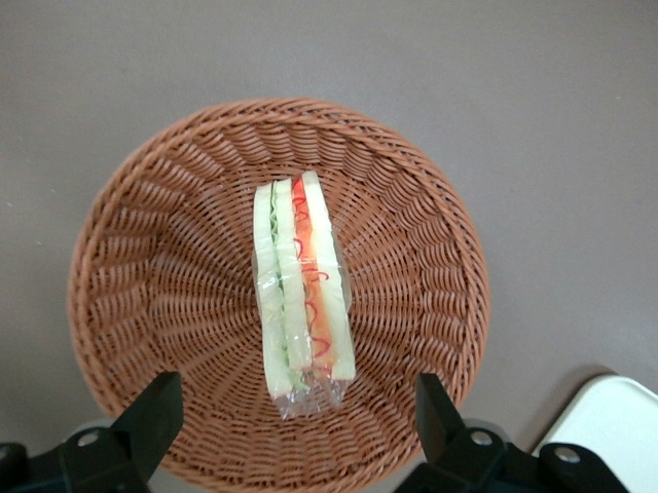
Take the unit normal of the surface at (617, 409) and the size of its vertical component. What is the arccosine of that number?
~2 deg

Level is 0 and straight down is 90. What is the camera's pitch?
~83 deg

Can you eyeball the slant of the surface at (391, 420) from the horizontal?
~59 deg

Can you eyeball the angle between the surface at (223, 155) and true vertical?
~27 deg

